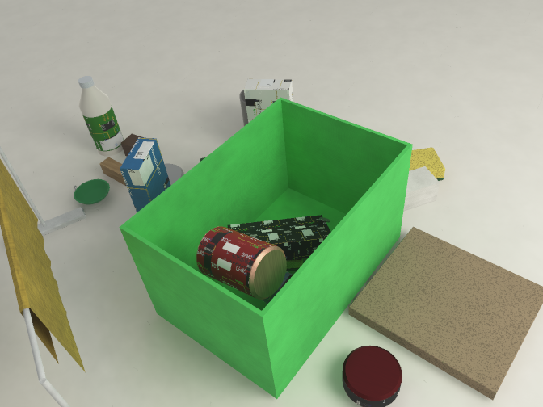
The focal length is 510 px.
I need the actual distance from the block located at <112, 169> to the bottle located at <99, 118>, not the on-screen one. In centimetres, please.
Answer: 12.1 cm
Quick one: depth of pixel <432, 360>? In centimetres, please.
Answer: 76.1 cm
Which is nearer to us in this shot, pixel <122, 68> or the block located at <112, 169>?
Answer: the block located at <112, 169>
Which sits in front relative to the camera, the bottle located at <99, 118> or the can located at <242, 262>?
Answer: the can
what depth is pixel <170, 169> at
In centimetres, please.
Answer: 109.1 cm
